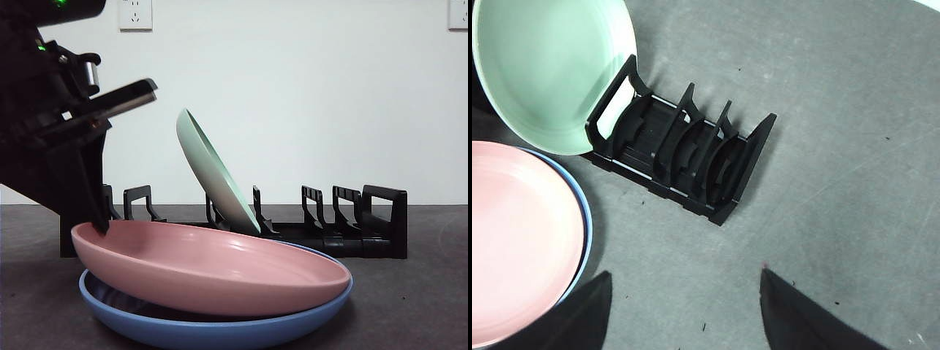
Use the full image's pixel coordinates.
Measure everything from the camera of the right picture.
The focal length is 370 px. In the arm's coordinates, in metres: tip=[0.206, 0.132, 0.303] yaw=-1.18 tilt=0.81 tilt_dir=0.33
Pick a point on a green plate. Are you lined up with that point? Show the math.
Green plate: at (553, 68)
Going straight down, the gripper lands at: (664, 338)
Gap right in the picture ≈ -0.130 m
Gap up in the picture ≈ 0.258 m
Picture right, in the arm's axes = (cos(yaw), sin(yaw)) = (cos(-1.18), sin(-1.18)) = (0.381, -0.925)
Picture up, in the arm's axes = (-sin(yaw), cos(yaw)) = (0.925, 0.381)
Move = gap right · picture right + gap up · picture up = -0.130 · (0.381, -0.925) + 0.258 · (0.925, 0.381) = (0.189, 0.219) m
Goal = tip + move = (0.206, 0.132) + (0.189, 0.219) = (0.395, 0.351) m
Distance to move = √(0.189² + 0.219²) = 0.289 m
Lined up (within 0.02 m)? 0.289 ≥ 0.02, so no
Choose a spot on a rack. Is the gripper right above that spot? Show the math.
Rack: at (679, 150)
Going straight down, the gripper lands at: (664, 338)
Gap right in the picture ≈ 0.008 m
Gap up in the picture ≈ 0.206 m
Picture right, in the arm's axes = (cos(yaw), sin(yaw)) = (cos(-1.18), sin(-1.18)) = (0.381, -0.925)
Picture up, in the arm's axes = (-sin(yaw), cos(yaw)) = (0.925, 0.381)
Move = gap right · picture right + gap up · picture up = 0.008 · (0.381, -0.925) + 0.206 · (0.925, 0.381) = (0.194, 0.071) m
Goal = tip + move = (0.206, 0.132) + (0.194, 0.071) = (0.400, 0.203) m
Distance to move = √(0.194² + 0.071²) = 0.207 m
Lined up (within 0.02 m)? 0.207 ≥ 0.02, so no
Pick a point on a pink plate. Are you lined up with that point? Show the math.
Pink plate: at (492, 239)
Going straight down, the gripper lands at: (664, 338)
Gap right in the picture ≈ -0.182 m
Gap up in the picture ≈ 0.091 m
Picture right, in the arm's axes = (cos(yaw), sin(yaw)) = (cos(-1.18), sin(-1.18)) = (0.381, -0.925)
Picture up, in the arm's axes = (-sin(yaw), cos(yaw)) = (0.925, 0.381)
Move = gap right · picture right + gap up · picture up = -0.182 · (0.381, -0.925) + 0.091 · (0.925, 0.381) = (0.015, 0.203) m
Goal = tip + move = (0.206, 0.132) + (0.015, 0.203) = (0.221, 0.335) m
Distance to move = √(0.015² + 0.203²) = 0.204 m
Lined up (within 0.02 m)? 0.204 ≥ 0.02, so no
